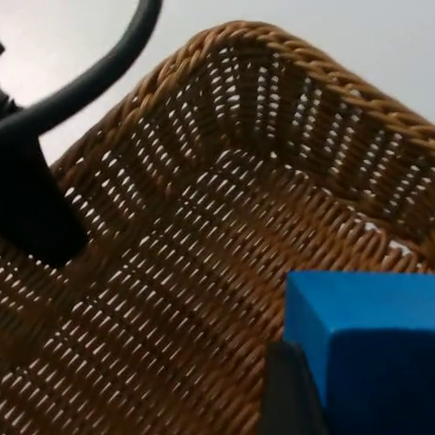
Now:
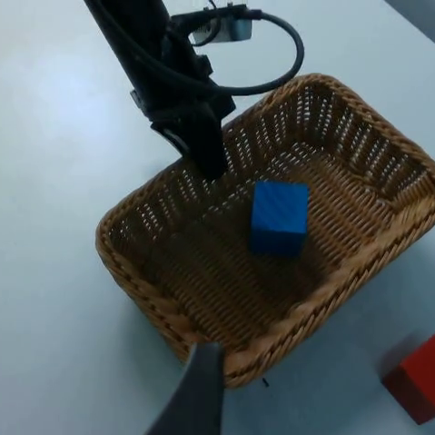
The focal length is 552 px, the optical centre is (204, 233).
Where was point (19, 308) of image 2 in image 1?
out of view
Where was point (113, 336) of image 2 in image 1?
out of view
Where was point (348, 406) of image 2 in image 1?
out of view
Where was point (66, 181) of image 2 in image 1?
out of view
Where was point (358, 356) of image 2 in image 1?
out of view
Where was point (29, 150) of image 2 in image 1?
out of view
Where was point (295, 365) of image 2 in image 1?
out of view
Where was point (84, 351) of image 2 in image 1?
out of view
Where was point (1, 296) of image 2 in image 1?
out of view
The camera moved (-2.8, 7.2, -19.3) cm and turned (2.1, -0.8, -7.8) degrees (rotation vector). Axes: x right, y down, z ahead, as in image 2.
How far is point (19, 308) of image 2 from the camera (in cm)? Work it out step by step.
Same point in image 1: out of view, so can't triangulate
Depth ~ 51.7 cm
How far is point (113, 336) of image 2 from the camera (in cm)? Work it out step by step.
Same point in image 1: out of view, so can't triangulate
Depth ~ 51.0 cm
